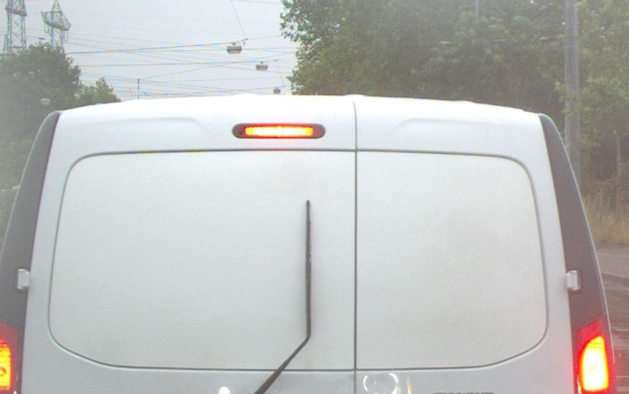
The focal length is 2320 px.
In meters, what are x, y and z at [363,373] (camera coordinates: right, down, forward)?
(0.12, 0.44, 5.78)

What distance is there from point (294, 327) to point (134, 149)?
0.61 meters

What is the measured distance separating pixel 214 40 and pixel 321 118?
1.10 ft

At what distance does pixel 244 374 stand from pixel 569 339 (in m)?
0.82

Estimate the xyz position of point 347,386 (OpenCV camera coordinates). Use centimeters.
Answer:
(8, 47, 574)

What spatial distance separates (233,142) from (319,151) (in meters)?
0.22

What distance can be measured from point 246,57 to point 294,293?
1.95 ft

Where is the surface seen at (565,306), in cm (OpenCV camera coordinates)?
(63, 27, 582)

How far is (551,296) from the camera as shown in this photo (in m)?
5.82

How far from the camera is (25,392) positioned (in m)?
5.83

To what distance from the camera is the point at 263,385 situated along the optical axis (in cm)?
577

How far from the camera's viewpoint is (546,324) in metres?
5.81

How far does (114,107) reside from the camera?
19.2 ft

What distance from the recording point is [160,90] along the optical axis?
5779 mm

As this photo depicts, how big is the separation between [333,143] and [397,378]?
1.99 feet

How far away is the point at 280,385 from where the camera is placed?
5765 mm

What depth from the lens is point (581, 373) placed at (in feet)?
19.0

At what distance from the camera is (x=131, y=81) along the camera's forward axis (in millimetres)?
5789
